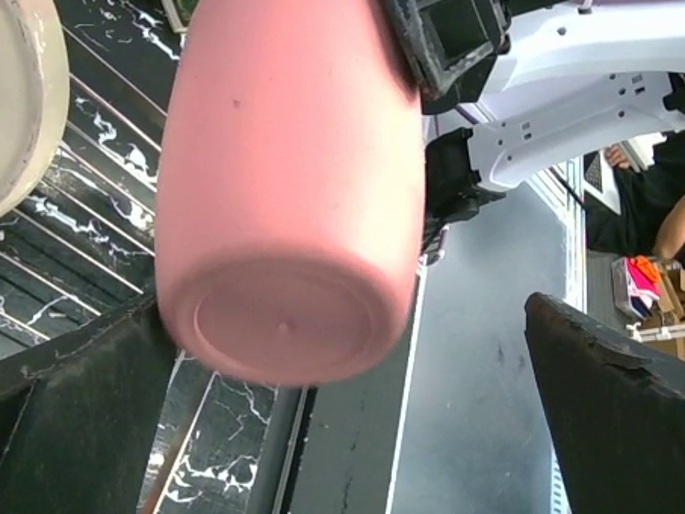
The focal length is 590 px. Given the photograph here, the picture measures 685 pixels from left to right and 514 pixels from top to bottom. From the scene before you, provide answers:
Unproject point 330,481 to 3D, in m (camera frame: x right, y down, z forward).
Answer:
(-0.011, 0.205, 0.551)

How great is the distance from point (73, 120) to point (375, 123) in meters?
0.392

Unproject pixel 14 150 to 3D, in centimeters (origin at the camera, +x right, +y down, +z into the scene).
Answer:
(-15.3, -5.0, 27.7)

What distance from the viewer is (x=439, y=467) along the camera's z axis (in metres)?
0.667

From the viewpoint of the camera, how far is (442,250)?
76.2 centimetres

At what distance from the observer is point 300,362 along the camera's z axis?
138 mm

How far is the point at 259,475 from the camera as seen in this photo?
20.05 inches

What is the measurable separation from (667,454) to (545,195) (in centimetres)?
102.4

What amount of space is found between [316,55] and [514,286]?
807 millimetres

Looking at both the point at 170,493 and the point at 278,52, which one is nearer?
the point at 278,52

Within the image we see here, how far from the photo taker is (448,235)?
0.789 m

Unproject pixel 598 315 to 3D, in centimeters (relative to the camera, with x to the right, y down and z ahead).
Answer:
(127.5, 28.9, 290.9)

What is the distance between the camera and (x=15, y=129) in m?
0.271

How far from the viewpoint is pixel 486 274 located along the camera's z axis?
83.4 centimetres

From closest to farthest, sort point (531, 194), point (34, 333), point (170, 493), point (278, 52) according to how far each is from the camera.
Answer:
1. point (278, 52)
2. point (34, 333)
3. point (170, 493)
4. point (531, 194)

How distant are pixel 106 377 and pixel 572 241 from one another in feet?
3.579

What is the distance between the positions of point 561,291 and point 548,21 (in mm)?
740

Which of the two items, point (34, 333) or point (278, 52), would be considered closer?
point (278, 52)

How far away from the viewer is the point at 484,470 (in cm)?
72.9

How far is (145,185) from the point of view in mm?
484

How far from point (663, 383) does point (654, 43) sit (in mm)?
338

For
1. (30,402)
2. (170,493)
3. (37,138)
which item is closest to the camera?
(30,402)

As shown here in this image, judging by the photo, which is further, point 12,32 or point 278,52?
point 12,32
